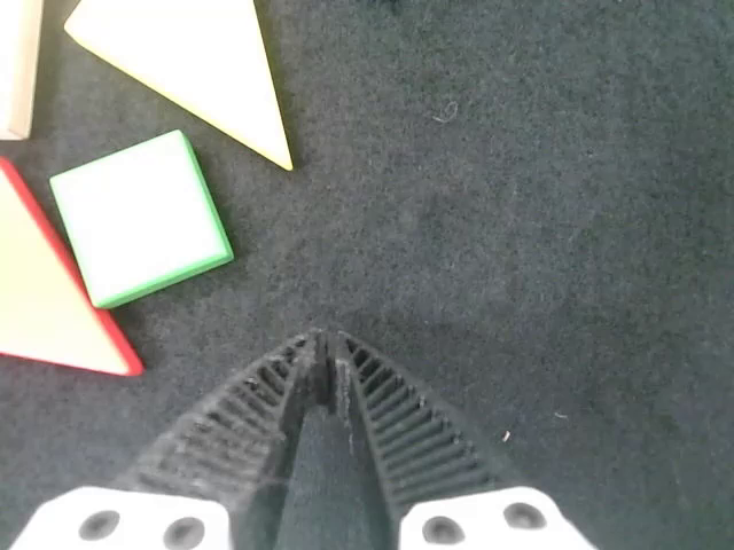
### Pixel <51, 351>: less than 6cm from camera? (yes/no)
no

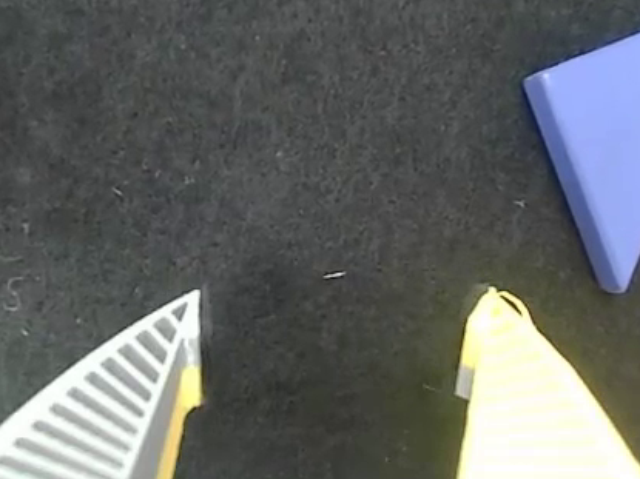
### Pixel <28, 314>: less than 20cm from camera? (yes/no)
yes

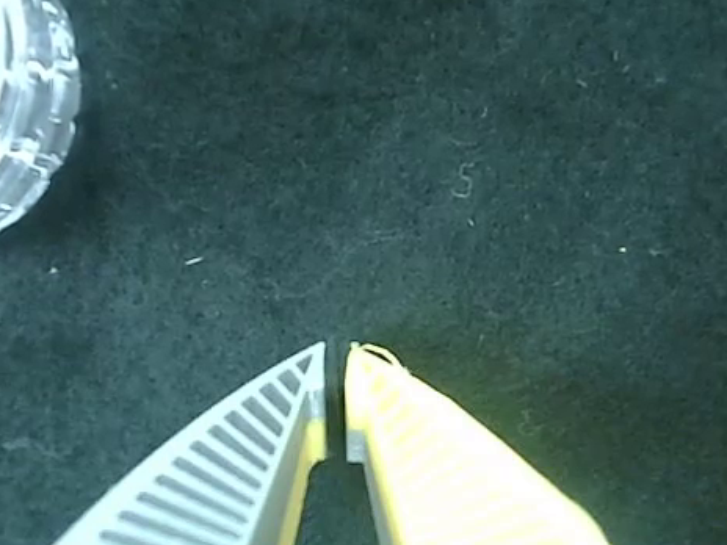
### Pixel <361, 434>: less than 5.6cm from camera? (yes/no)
no

